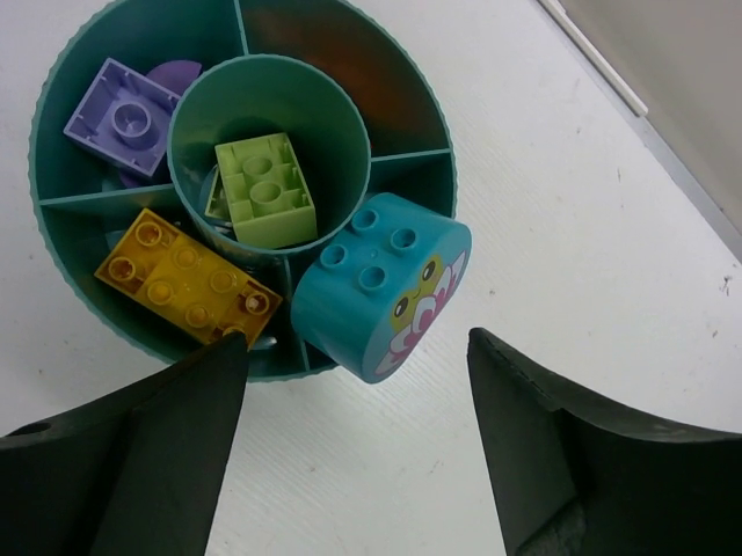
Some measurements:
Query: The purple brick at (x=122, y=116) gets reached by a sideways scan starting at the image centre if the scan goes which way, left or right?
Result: left
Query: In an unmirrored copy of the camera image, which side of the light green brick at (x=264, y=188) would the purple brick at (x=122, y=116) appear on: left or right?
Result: left
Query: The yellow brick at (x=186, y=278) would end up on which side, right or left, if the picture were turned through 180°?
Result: right
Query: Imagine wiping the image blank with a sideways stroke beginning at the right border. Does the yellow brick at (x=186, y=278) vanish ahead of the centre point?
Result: no
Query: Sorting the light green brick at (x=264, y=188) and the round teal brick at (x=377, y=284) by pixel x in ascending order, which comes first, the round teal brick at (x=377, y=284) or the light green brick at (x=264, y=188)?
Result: the light green brick
